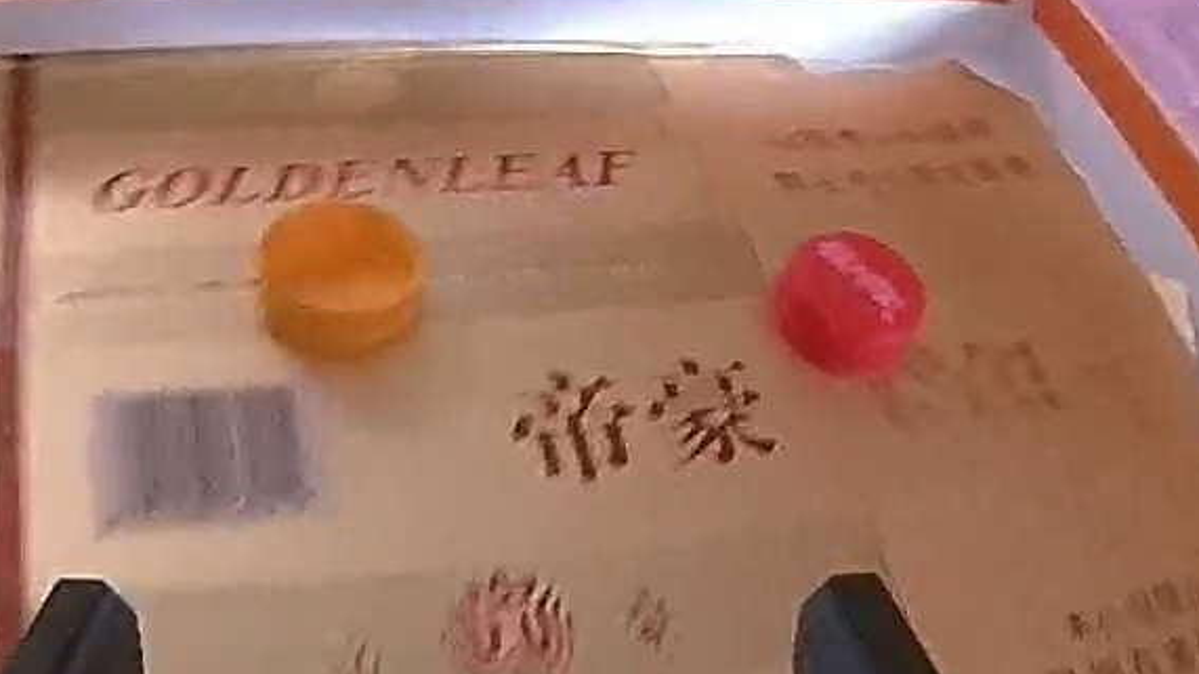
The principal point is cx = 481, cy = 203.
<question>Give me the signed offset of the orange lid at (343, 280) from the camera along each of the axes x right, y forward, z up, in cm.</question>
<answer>-2.4, 22.7, -0.2</answer>
